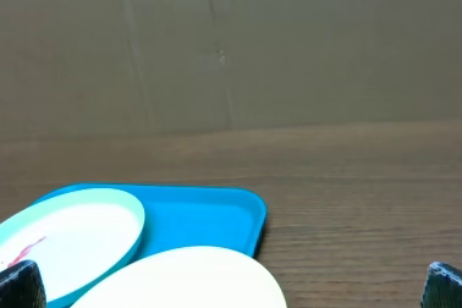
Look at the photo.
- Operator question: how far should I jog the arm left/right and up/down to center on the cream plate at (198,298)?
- left by 2.7 cm / down by 17.8 cm
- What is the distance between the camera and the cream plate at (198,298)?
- 31.7 cm
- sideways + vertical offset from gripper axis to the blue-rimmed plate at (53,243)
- left by 19.7 cm / down by 21.4 cm
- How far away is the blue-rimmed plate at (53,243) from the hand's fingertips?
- 39.8 cm
